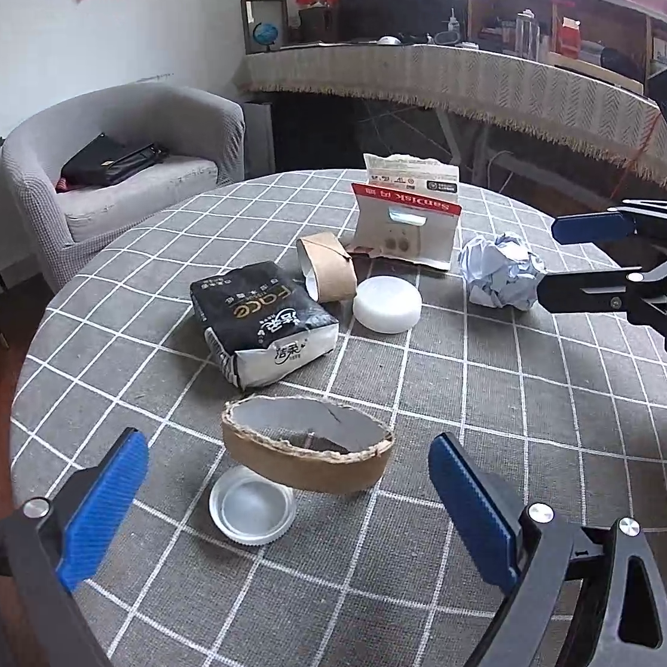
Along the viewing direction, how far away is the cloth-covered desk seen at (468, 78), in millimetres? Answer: 649 millimetres
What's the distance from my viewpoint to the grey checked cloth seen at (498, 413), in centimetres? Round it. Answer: 15 centimetres
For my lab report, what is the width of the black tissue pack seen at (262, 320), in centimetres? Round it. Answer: 6 centimetres
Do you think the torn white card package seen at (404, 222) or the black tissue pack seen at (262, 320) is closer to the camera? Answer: the black tissue pack
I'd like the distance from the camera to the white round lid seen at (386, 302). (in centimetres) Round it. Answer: 19 centimetres
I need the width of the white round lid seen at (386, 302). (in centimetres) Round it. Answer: 4 centimetres
